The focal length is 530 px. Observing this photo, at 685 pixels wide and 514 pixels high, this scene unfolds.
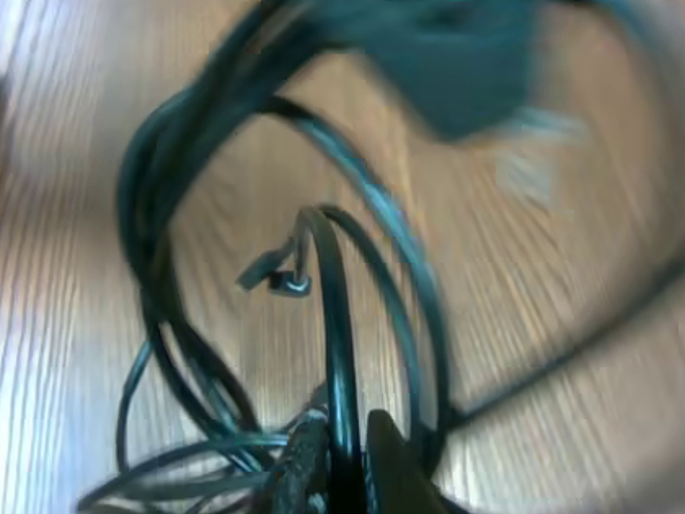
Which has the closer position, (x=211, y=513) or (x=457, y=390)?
(x=211, y=513)

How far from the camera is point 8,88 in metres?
0.486

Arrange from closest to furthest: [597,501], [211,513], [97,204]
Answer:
[211,513], [597,501], [97,204]

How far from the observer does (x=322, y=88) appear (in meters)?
0.521

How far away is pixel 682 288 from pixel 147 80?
53.2 centimetres

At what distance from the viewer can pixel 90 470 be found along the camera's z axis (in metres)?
0.362

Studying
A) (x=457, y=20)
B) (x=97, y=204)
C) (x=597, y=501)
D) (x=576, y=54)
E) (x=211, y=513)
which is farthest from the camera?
(x=576, y=54)

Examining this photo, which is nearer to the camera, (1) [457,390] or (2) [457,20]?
(2) [457,20]

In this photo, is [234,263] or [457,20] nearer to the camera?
[457,20]

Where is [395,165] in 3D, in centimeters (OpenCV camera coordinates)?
(5.0, -8.5, 49.1)

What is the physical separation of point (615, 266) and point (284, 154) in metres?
0.317

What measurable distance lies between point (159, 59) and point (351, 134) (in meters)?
0.204

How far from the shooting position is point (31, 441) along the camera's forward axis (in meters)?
0.366

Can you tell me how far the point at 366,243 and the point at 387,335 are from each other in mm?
81

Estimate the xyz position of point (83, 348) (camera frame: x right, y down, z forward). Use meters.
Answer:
(-0.188, 0.066, 0.395)

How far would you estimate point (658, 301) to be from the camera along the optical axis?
45.8 centimetres

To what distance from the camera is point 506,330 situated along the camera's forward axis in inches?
17.03

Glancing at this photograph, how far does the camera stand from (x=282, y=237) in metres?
0.449

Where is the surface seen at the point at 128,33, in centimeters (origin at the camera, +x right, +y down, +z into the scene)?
(-21.4, -22.4, 52.8)

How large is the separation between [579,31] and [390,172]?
1.039ft

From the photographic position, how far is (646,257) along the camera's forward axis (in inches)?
18.75

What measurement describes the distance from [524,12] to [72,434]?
1.311 ft

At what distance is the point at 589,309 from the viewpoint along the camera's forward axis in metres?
0.448
